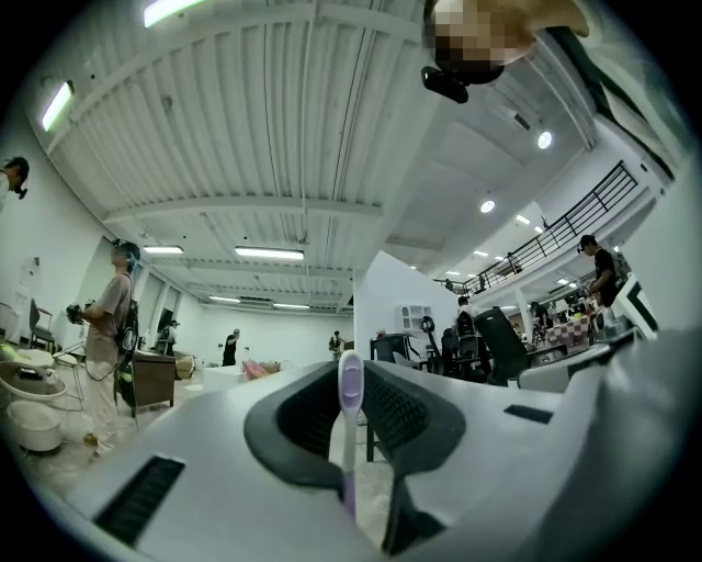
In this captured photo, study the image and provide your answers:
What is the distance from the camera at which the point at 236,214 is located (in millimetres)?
2107

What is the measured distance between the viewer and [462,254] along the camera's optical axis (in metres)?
7.558

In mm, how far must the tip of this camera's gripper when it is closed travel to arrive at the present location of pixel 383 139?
1961

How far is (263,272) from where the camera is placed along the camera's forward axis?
11.452 feet

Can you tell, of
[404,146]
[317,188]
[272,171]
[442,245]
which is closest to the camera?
[404,146]

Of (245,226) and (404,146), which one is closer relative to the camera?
(404,146)

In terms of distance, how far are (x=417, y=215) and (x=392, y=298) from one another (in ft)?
13.815

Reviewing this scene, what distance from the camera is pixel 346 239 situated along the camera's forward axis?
9.375ft

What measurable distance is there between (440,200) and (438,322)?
181.46 inches

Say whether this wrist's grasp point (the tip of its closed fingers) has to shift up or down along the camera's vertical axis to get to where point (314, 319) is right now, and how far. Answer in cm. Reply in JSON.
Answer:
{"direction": "down", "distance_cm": 127.1}

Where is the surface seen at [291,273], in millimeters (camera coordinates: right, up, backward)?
(-1340, 158, -3626)

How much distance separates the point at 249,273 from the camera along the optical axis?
3.801 metres

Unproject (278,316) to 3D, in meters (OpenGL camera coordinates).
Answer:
(-2.417, -1.200, -5.215)

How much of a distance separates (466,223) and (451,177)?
2.776m

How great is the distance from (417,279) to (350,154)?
402.5cm

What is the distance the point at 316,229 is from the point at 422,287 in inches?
138.69

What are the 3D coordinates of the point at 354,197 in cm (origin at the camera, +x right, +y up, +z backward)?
(5.7, 110.1, -203.6)

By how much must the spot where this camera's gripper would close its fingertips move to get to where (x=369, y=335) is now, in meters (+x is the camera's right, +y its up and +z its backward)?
(0.345, -0.981, -2.930)

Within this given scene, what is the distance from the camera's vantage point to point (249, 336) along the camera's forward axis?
4753mm

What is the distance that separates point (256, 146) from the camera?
1303mm

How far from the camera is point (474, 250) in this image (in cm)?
702.0

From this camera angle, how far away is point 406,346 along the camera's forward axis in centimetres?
248.8

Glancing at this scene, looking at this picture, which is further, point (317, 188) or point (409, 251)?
point (409, 251)

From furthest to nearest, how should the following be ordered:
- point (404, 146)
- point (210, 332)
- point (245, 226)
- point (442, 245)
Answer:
1. point (442, 245)
2. point (210, 332)
3. point (245, 226)
4. point (404, 146)

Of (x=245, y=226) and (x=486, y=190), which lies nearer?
(x=245, y=226)

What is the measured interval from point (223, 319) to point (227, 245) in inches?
138.59

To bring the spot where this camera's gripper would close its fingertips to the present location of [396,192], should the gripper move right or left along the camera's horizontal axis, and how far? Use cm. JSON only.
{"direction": "right", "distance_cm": 51.3}
